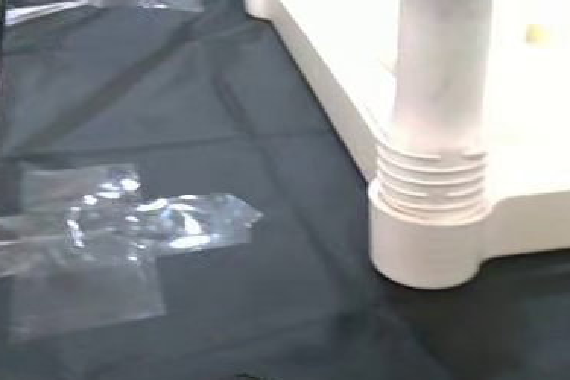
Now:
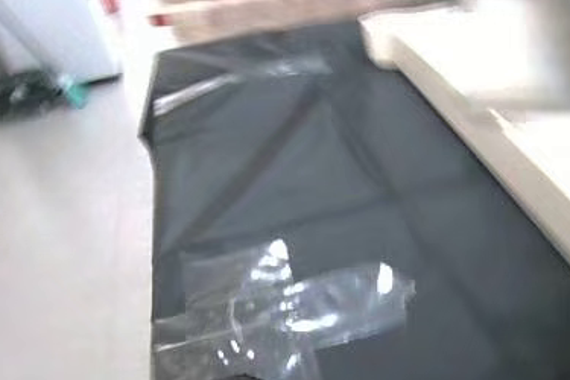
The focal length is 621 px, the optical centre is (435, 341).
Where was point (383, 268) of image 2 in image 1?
[232, 198]
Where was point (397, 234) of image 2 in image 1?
[251, 169]
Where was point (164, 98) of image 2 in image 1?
[19, 9]
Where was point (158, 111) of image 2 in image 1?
[10, 22]
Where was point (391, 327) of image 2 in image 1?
[233, 245]
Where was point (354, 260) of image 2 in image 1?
[205, 188]
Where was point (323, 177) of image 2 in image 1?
[183, 110]
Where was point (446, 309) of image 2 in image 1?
[288, 236]
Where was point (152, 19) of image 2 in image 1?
out of view
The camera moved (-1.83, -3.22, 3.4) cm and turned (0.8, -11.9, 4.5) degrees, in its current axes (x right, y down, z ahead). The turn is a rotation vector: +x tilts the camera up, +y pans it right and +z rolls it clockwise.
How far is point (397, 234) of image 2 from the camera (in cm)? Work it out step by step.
Match in image 1: (251, 169)
Lens distortion: small
Without the rotation = (251, 169) rotated by (-0.8, 11.9, -4.5) degrees = (373, 194)
Disparity in y = 194 - 234 = -40 px
Pixels from centre = 194 - 341 = -147 px
Depth = (focal length · move down - pixels from centre · move ahead) / disparity = (621 · (-3.22) - (-147) · 3.4) / (-40) = (-1999.62 - (-499.8)) / (-40) = -1499.82 / (-40) = 37.5 cm
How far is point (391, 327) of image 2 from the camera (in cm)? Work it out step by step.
Match in image 1: (233, 245)
Lens distortion: small
Without the rotation = (233, 245) rotated by (-0.8, 11.9, -4.5) degrees = (362, 268)
Disparity in y = 268 - 327 = -59 px
Pixels from centre = 268 - 341 = -73 px
Depth = (focal length · move down - pixels from centre · move ahead) / disparity = (621 · (-3.22) - (-73) · 3.4) / (-59) = (-1999.62 - (-248.2)) / (-59) = -1751.42 / (-59) = 29.7 cm
